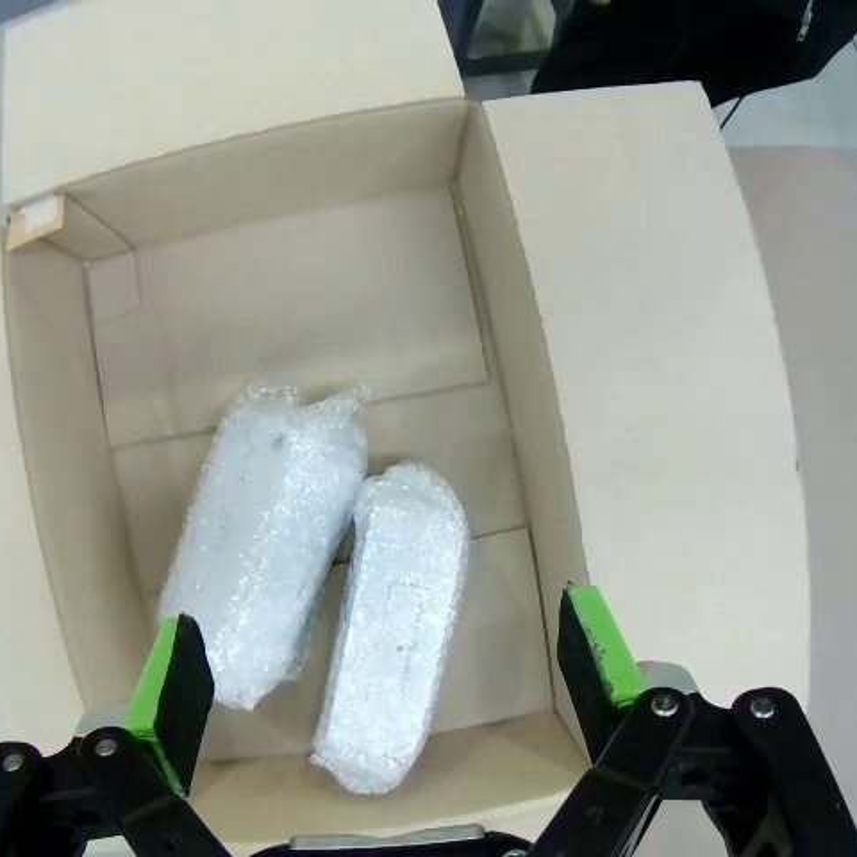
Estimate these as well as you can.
camera to the longer wrapped clock near column 261, row 545 distance pls
Give it in mm.
306mm
I'd like to know the width of the shorter wrapped clock near column 395, row 622. Give it in mm.
55mm
Which one is closer to the lens, the open cardboard box near column 282, row 268 or the shorter wrapped clock near column 395, row 622, in this image?
The shorter wrapped clock
